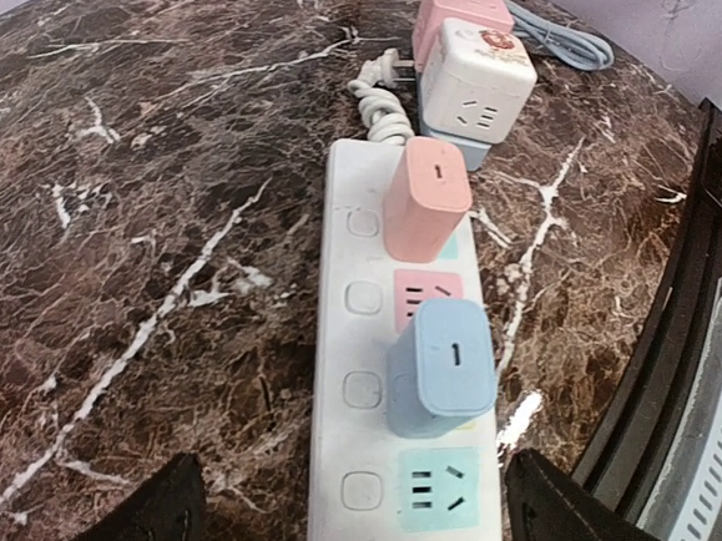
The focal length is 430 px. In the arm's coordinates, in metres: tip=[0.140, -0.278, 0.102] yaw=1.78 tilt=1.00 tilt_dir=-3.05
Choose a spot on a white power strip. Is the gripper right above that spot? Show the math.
White power strip: at (384, 490)
Spot straight below the gripper: (331, 486)
Error right in the picture ≈ 0.020 m
Error up in the picture ≈ -0.002 m
Picture right, in the arm's axes = (cos(yaw), sin(yaw)) = (cos(1.78), sin(1.78)) = (-0.208, 0.978)
Picture up, in the arm's axes = (-sin(yaw), cos(yaw)) = (-0.978, -0.208)
Move = error right × picture right + error up × picture up = 0.020 × (-0.208, 0.978) + (-0.002) × (-0.978, -0.208) = (-0.002, 0.020) m
Target = tip + move = (0.140, -0.278) + (-0.002, 0.020) = (0.138, -0.258) m
Distance to move = √((-0.002)² + 0.020²) = 0.02010 m
Lined up (within 0.02 m)? 0.02010 ≥ 0.02, so no
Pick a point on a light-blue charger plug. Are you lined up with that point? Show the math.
Light-blue charger plug: at (440, 362)
Spot straight below the gripper: (331, 486)
Error right in the picture ≈ 0.030 m
Error up in the picture ≈ 0.037 m
Picture right, in the arm's axes = (cos(yaw), sin(yaw)) = (cos(1.78), sin(1.78)) = (-0.208, 0.978)
Picture up, in the arm's axes = (-sin(yaw), cos(yaw)) = (-0.978, -0.208)
Move = error right × picture right + error up × picture up = 0.030 × (-0.208, 0.978) + 0.037 × (-0.978, -0.208) = (-0.042, 0.022) m
Target = tip + move = (0.140, -0.278) + (-0.042, 0.022) = (0.098, -0.256) m
Distance to move = √((-0.042)² + 0.022²) = 0.047 m
Lined up (within 0.02 m)? 0.047 ≥ 0.02, so no
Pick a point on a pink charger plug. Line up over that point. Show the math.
Pink charger plug: at (429, 197)
Spot straight below the gripper: (331, 486)
Error right in the picture ≈ 0.034 m
Error up in the picture ≈ 0.106 m
Picture right, in the arm's axes = (cos(yaw), sin(yaw)) = (cos(1.78), sin(1.78)) = (-0.208, 0.978)
Picture up, in the arm's axes = (-sin(yaw), cos(yaw)) = (-0.978, -0.208)
Move = error right × picture right + error up × picture up = 0.034 × (-0.208, 0.978) + 0.106 × (-0.978, -0.208) = (-0.111, 0.011) m
Target = tip + move = (0.140, -0.278) + (-0.111, 0.011) = (0.029, -0.267) m
Distance to move = √((-0.111)² + 0.011²) = 0.112 m
Already lined up (within 0.02 m)? 0.112 ≥ 0.02, so no
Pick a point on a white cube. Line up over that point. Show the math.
White cube: at (479, 76)
Spot straight below the gripper: (331, 486)
Error right in the picture ≈ 0.074 m
Error up in the picture ≈ 0.196 m
Picture right, in the arm's axes = (cos(yaw), sin(yaw)) = (cos(1.78), sin(1.78)) = (-0.208, 0.978)
Picture up, in the arm's axes = (-sin(yaw), cos(yaw)) = (-0.978, -0.208)
Move = error right × picture right + error up × picture up = 0.074 × (-0.208, 0.978) + 0.196 × (-0.978, -0.208) = (-0.207, 0.032) m
Target = tip + move = (0.140, -0.278) + (-0.207, 0.032) = (-0.067, -0.246) m
Distance to move = √((-0.207)² + 0.032²) = 0.209 m
Already lined up (within 0.02 m)? 0.209 ≥ 0.02, so no
